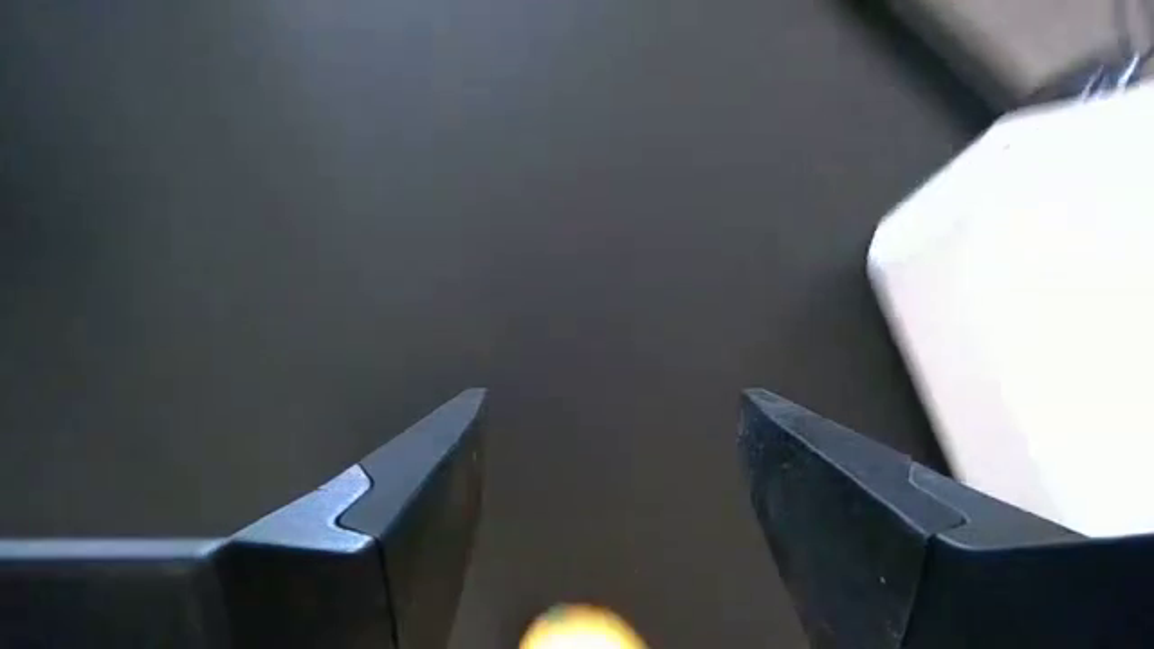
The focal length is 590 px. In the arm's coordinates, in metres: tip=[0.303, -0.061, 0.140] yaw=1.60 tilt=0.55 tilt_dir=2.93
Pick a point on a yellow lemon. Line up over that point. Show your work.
Yellow lemon: pixel (595, 621)
Where the gripper would land: (545, 428)
Gap right in the image ~ 0.023 m
Gap up in the image ~ -0.081 m
Image right, in the arm's axes = (cos(yaw), sin(yaw)) = (cos(1.60), sin(1.60)) = (-0.029, 1.000)
Image up, in the arm's axes = (-sin(yaw), cos(yaw)) = (-1.000, -0.029)
Move = gap right * image right + gap up * image up = 0.023 * (-0.029, 1.000) + (-0.081) * (-1.000, -0.029) = (0.080, 0.025) m
Goal = tip + move = (0.303, -0.061) + (0.080, 0.025) = (0.383, -0.036) m
Distance to move = sqrt(0.080**2 + 0.025**2) = 0.084 m
Lined up before moving (within 0.02 m)? 0.084 >= 0.02, so no
